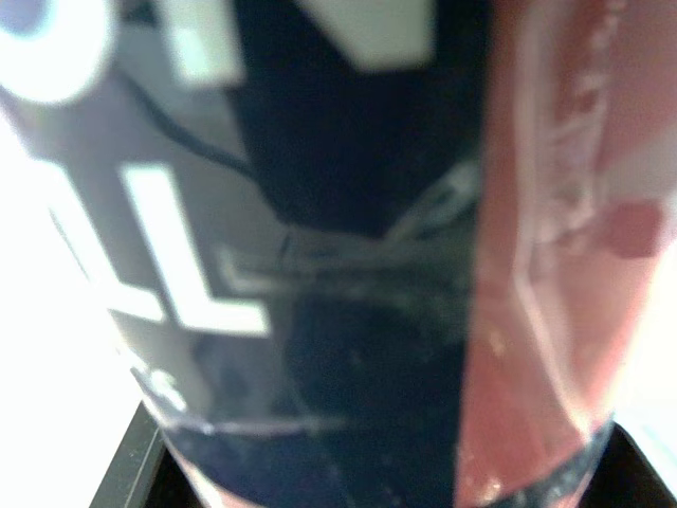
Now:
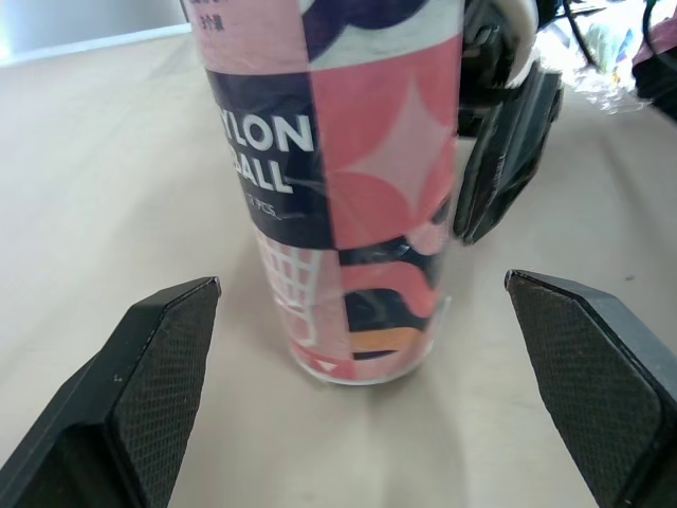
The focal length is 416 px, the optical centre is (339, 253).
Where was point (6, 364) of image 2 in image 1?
out of view
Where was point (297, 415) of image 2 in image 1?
out of view
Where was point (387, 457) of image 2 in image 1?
out of view
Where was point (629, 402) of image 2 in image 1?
on the gripper
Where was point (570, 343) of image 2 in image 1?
on the gripper
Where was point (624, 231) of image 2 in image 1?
out of view
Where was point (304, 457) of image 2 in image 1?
out of view
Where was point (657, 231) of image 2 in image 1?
out of view
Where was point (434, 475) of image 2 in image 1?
out of view
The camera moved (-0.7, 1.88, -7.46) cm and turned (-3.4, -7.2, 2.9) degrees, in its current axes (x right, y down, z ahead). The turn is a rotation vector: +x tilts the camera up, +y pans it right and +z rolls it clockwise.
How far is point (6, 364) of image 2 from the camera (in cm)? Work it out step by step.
In image 1: out of view, so can't triangulate
Depth by eye ~ 15.9 cm
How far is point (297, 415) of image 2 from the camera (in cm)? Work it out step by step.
In image 1: out of view, so can't triangulate
Depth by eye ~ 12.7 cm
